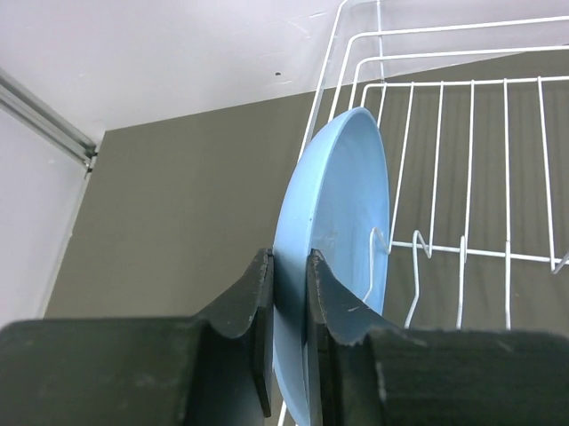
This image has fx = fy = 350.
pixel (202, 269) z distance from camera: 37 centimetres
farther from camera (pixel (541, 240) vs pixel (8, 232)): pixel (8, 232)
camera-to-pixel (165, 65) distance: 42 centimetres
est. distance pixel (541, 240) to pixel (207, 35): 39 centimetres
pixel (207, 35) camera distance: 38 centimetres
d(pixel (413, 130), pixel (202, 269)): 27 centimetres
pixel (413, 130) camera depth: 37 centimetres
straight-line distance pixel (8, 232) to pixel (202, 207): 26 centimetres
